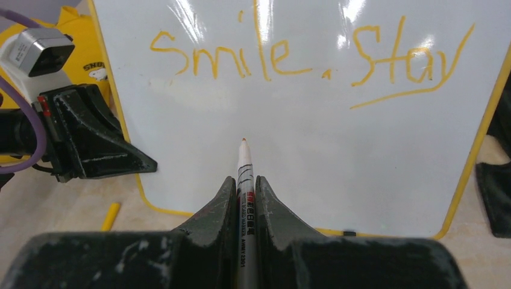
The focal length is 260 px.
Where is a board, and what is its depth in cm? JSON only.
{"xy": [350, 82], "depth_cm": 21.9}
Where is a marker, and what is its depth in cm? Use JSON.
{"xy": [247, 246], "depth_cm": 9.5}
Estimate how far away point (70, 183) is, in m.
0.40
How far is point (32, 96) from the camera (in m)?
0.26
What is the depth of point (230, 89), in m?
0.24
